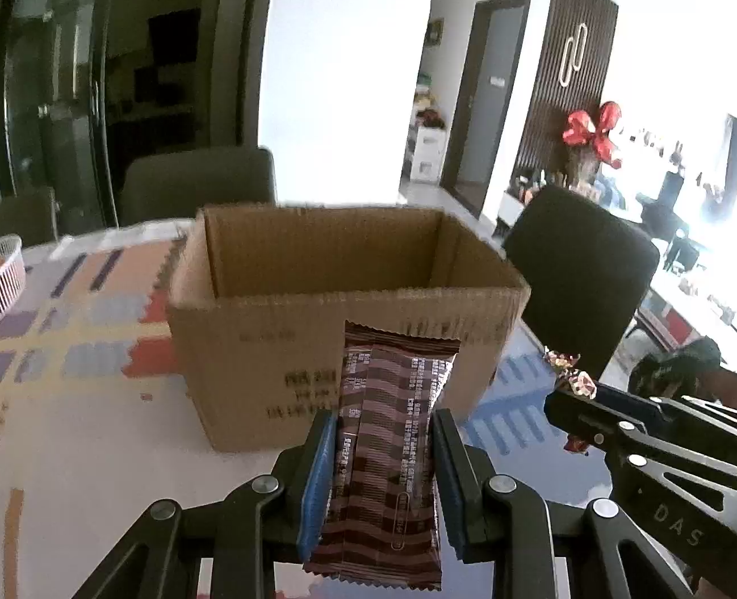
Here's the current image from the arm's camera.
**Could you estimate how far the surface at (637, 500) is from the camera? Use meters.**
0.071

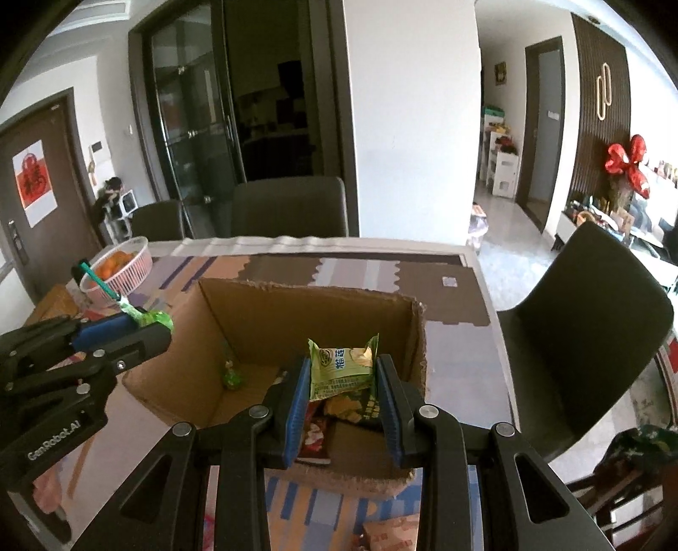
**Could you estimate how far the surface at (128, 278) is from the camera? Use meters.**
0.488

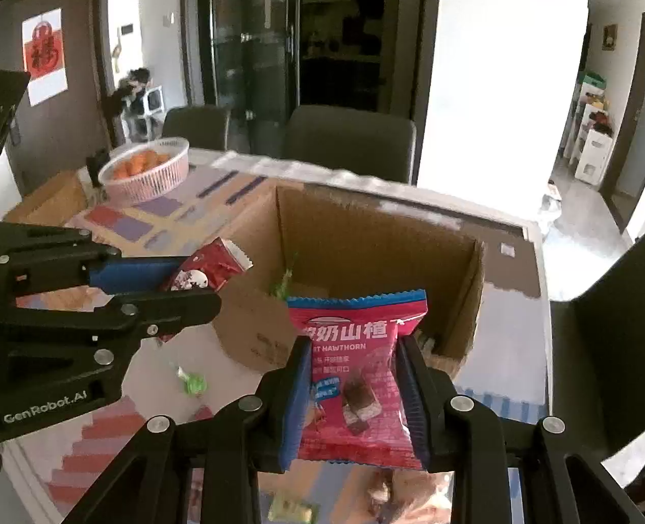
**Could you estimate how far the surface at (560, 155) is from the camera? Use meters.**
2.872

